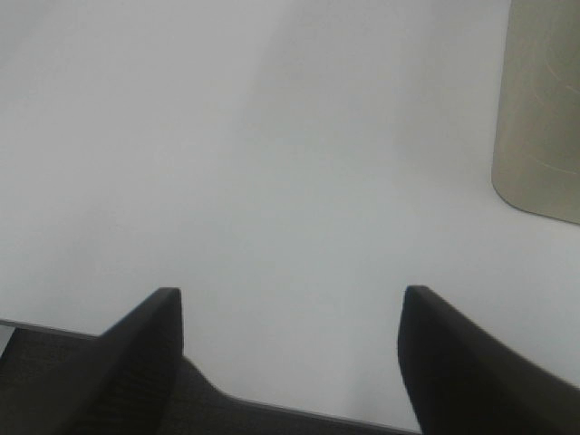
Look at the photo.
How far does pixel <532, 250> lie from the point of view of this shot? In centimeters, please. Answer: Approximately 36.2 cm
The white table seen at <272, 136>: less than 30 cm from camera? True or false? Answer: False
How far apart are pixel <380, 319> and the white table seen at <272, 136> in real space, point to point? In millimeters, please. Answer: Approximately 196 mm
